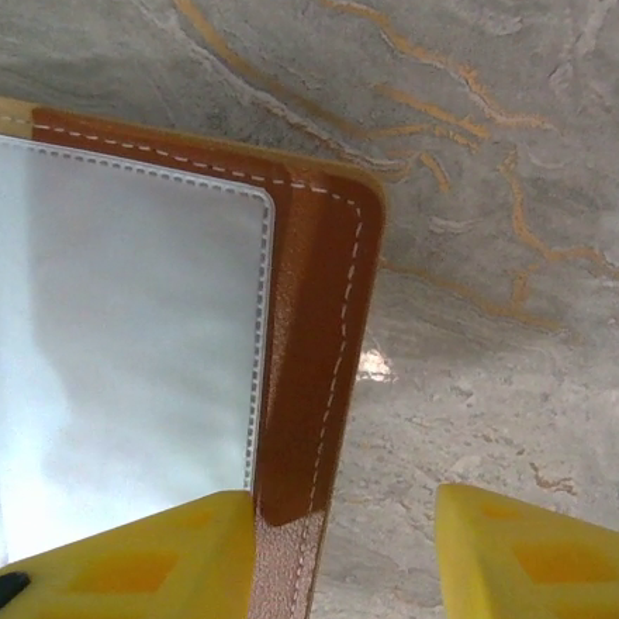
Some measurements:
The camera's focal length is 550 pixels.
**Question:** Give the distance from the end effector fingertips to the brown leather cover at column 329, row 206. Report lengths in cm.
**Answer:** About 5.3 centimeters

